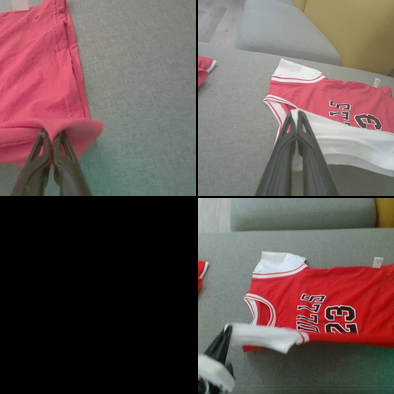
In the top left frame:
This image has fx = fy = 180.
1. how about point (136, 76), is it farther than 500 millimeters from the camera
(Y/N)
N.
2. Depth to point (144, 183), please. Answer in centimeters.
16.3 centimeters.
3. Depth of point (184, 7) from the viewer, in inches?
10.8 inches.
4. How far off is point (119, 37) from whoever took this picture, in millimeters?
246 millimeters.
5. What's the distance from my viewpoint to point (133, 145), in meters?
0.177 meters.
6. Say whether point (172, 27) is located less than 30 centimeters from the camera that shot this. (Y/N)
Y.
